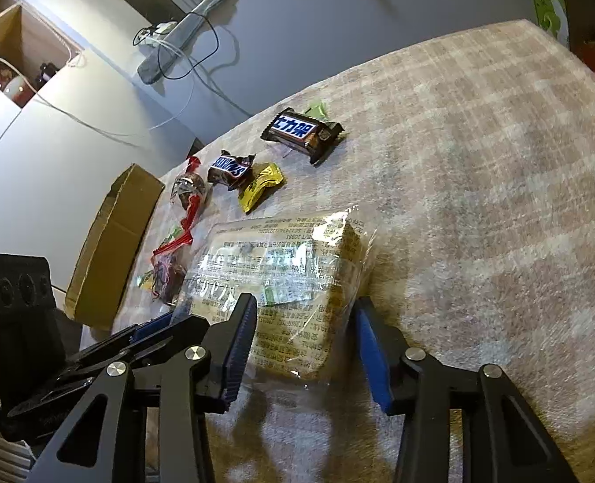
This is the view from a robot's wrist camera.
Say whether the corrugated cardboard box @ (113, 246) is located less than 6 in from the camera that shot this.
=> no
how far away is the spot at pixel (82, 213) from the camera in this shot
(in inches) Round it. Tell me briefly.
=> The range from the camera to the spot at pixel (82, 213) is 19 in.
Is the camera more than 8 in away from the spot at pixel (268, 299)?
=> no
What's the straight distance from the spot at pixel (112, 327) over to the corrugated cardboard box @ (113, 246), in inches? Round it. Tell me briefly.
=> The spot at pixel (112, 327) and the corrugated cardboard box @ (113, 246) are 4 in apart.
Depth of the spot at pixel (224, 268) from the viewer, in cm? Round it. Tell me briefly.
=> Relative to the camera, the spot at pixel (224, 268) sits at a depth of 16 cm.
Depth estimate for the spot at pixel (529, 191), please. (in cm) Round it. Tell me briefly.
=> In camera coordinates, the spot at pixel (529, 191) has a depth of 10 cm.
